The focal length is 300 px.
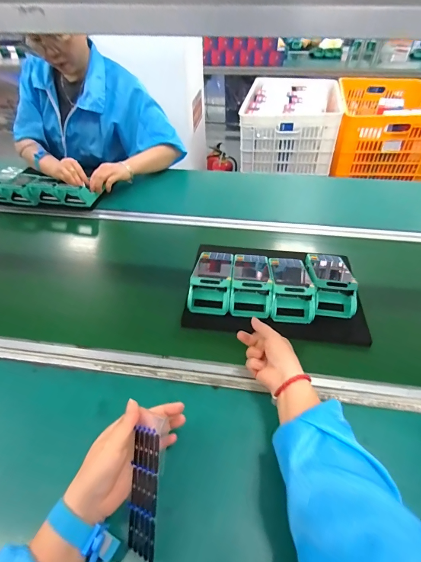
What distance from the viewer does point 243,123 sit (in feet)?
4.854

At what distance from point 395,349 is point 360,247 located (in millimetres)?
402

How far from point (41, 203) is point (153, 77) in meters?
0.913

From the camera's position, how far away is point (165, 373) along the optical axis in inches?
19.32

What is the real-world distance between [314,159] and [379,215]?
0.426m

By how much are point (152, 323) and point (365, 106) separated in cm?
214.4

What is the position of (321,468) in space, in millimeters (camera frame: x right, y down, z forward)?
(106, 180, 287)

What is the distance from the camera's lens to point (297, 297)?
21.89 inches

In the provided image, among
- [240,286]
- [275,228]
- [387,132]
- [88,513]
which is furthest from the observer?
[387,132]

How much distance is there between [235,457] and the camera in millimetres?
404

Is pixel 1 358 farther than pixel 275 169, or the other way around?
pixel 275 169

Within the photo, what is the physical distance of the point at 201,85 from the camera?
5.988ft

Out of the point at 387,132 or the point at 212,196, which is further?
the point at 387,132

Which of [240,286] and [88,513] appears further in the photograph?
[240,286]

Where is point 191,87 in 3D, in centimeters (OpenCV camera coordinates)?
(-10.8, -110.4, 173.7)

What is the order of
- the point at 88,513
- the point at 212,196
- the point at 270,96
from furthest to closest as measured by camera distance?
the point at 270,96 → the point at 212,196 → the point at 88,513

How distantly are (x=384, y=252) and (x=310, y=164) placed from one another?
631mm

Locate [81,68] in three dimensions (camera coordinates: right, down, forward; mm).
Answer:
(-401, -660, 947)

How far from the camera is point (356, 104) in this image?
206.0 cm

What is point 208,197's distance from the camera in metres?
1.282

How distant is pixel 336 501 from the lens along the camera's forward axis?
26.4cm

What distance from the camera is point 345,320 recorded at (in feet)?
1.821

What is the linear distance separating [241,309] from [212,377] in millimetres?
142
